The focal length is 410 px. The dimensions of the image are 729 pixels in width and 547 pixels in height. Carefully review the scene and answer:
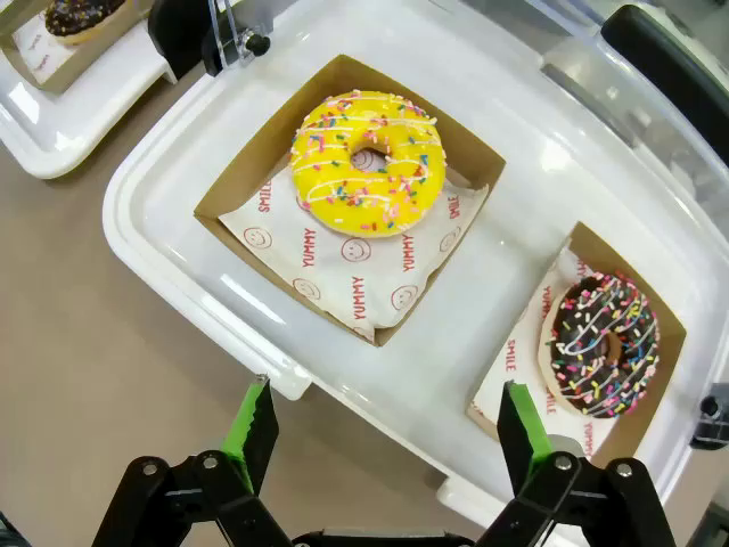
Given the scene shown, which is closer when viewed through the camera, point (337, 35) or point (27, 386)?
point (27, 386)

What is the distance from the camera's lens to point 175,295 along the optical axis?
218 mm

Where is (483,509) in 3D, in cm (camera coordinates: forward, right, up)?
(21.6, 7.1, -13.7)

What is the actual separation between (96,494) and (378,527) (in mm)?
195

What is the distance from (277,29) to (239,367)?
0.766 feet

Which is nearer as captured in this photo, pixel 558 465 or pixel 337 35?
pixel 558 465

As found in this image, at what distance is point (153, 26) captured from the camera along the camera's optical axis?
204 mm

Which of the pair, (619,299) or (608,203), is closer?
(619,299)

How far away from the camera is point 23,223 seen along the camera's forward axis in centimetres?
23.6

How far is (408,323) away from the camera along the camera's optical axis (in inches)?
9.63

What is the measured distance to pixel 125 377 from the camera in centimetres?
23.1

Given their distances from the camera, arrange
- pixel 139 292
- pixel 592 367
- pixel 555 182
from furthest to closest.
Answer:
1. pixel 555 182
2. pixel 139 292
3. pixel 592 367

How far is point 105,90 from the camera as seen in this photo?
0.25 m

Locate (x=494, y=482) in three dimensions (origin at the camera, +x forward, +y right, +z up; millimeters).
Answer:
(234, 83, -127)

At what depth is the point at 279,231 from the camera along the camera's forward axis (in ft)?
0.80

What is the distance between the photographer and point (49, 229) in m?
0.24

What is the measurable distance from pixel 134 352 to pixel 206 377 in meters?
0.05

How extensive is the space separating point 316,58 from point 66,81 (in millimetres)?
208

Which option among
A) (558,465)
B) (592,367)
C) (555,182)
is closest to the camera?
(558,465)

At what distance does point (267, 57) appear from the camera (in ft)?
0.84

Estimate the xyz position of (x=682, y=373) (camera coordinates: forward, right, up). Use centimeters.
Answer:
(26.3, 26.2, -7.4)

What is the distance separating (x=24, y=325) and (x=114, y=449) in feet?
0.37
